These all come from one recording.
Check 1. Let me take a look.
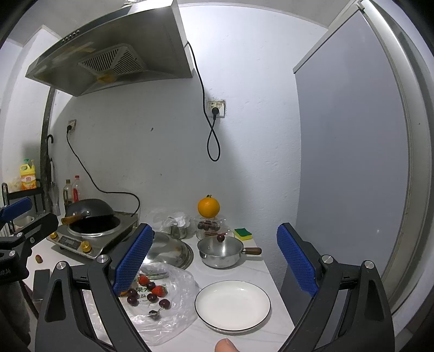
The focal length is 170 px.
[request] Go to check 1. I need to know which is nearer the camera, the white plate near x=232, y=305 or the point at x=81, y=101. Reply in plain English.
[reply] The white plate near x=232, y=305 is nearer the lens.
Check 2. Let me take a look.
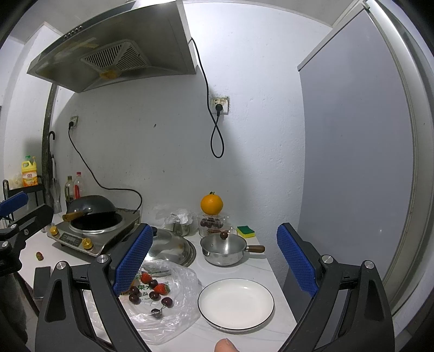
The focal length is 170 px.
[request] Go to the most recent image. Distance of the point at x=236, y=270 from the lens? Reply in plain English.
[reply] Roughly 500 mm.
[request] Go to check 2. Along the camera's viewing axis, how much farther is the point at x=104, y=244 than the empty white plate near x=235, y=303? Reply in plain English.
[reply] Just about 116 mm.
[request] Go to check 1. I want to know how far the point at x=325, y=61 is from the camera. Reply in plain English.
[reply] 352 mm or so.
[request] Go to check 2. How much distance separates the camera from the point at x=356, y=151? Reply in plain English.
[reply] About 313 mm.
